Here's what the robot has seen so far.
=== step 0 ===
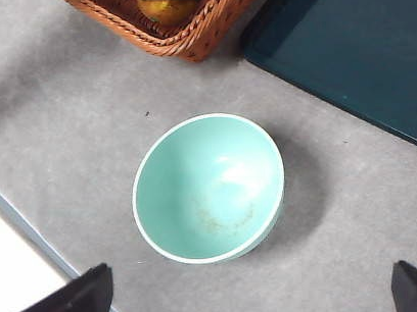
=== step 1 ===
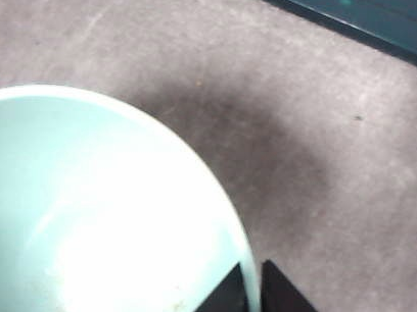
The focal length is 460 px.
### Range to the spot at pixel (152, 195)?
About 158 mm.

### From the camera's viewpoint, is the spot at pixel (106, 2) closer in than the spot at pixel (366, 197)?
No.

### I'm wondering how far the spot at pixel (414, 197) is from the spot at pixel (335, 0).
About 73 mm.

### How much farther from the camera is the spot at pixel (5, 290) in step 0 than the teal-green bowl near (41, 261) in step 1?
270 mm.

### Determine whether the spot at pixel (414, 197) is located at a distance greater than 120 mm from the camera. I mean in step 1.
Yes.

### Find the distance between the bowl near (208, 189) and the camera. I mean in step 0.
About 400 mm.

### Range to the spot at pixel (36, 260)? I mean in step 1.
About 168 mm.

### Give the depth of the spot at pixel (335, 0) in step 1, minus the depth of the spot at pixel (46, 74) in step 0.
-381 mm.

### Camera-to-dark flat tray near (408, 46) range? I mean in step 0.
About 389 mm.

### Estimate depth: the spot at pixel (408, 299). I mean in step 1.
About 144 mm.

